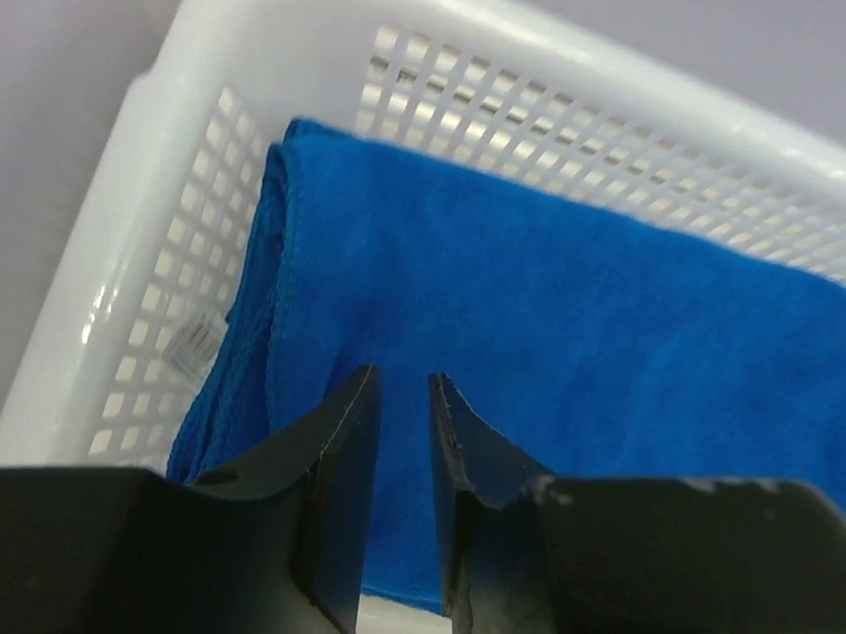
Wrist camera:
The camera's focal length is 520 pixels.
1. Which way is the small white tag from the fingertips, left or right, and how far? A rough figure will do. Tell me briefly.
Estimate: 7 cm to the left.
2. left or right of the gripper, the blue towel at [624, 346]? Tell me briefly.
Hmm, right.
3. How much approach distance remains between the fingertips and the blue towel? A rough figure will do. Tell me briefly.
Something like 5 cm.
